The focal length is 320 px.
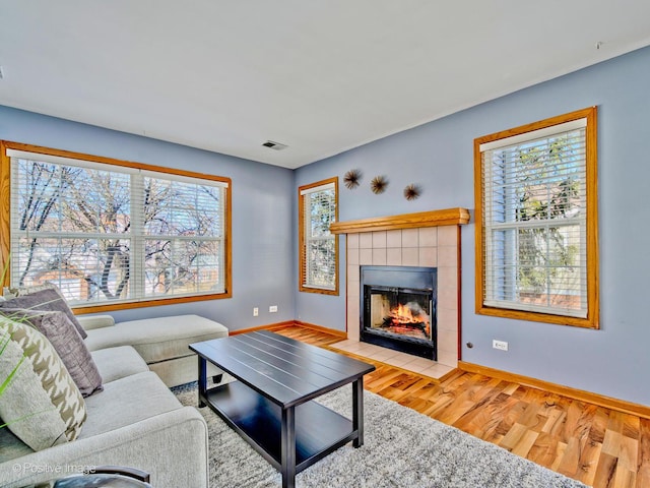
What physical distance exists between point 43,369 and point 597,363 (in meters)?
3.34

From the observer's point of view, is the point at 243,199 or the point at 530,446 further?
the point at 243,199

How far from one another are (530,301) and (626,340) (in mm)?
652

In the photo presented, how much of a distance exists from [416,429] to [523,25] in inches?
104

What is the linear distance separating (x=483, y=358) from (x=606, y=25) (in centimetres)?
266

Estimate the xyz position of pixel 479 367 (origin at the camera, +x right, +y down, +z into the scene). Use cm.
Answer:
(146, 116, 302)

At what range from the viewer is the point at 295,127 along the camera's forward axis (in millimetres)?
3564

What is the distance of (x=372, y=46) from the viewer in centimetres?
219

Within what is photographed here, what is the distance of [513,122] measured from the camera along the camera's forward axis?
113 inches

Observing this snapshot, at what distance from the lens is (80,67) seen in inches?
93.3

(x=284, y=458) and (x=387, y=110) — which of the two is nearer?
(x=284, y=458)

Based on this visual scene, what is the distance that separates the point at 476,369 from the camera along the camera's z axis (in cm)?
304

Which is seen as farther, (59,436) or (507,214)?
(507,214)

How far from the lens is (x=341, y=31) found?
2.04m

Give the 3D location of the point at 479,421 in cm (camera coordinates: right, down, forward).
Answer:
(106, 121, 219)

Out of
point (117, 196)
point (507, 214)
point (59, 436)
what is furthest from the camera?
point (117, 196)

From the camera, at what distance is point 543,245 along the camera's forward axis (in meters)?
2.76

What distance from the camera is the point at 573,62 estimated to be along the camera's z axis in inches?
94.8

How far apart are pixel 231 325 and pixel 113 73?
316 cm

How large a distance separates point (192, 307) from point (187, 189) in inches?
59.5

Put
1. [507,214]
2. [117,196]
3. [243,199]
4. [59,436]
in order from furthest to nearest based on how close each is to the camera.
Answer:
[243,199] > [117,196] > [507,214] > [59,436]

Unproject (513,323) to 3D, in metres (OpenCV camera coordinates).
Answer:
(1.68, 0.71, 2.85)

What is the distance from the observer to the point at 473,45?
2.19 metres
